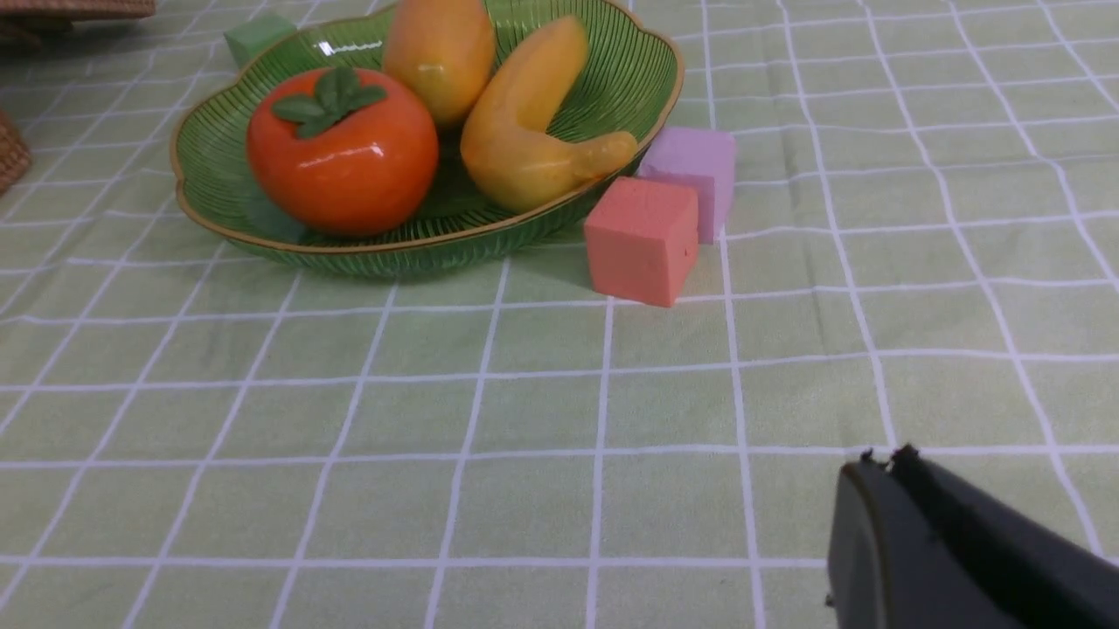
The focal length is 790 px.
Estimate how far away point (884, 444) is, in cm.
26.2
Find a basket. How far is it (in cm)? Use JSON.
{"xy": [13, 149], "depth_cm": 46.1}
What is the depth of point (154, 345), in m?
0.344
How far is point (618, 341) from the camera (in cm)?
31.2
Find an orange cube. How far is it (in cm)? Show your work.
Location: (642, 221)
Opposite edges: (630, 300), (650, 181)
Size in the image = √((650 − 630)² + (300 − 181)²) = 121 px
Real size ≈ 4.9 cm
Distance = focal length × real size ÷ size in the image = 790 × 4.9 ÷ 121 = 32.0 cm
